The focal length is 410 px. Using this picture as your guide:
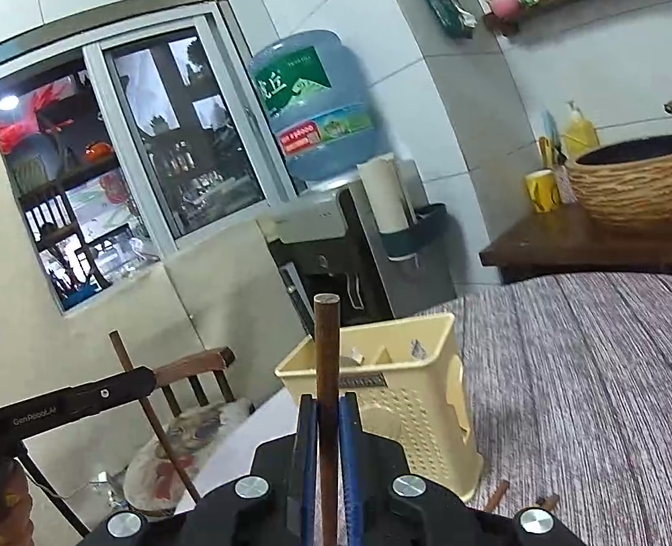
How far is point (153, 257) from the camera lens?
1065 millimetres

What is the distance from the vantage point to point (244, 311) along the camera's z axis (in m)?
1.14

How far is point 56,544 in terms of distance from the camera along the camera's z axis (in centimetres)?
76.1

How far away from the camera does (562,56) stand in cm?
92.7

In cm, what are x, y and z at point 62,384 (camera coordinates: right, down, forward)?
(-68.4, 26.8, 84.4)

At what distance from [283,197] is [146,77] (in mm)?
574

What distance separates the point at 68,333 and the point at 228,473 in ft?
2.21

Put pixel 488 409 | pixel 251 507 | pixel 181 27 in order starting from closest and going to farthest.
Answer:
pixel 251 507, pixel 488 409, pixel 181 27

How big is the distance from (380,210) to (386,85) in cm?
36.1

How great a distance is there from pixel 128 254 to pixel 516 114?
3.955ft

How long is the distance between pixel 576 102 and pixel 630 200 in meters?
0.51

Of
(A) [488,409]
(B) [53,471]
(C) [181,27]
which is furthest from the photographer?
(C) [181,27]

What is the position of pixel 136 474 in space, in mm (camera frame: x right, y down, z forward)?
(-421, 419, 722)

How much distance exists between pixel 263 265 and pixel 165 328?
33.1 centimetres

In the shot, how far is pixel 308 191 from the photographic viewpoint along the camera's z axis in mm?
1105

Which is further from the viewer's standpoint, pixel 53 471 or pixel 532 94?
pixel 532 94

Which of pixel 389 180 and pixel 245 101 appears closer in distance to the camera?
pixel 389 180

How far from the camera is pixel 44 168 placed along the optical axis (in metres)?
0.96

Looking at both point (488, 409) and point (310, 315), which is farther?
point (310, 315)

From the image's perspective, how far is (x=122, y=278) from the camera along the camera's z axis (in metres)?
1.07

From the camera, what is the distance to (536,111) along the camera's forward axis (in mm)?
1081

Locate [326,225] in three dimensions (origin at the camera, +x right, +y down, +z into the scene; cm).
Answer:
(-2.3, -11.2, 97.3)

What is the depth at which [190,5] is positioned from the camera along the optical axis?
1.05 metres
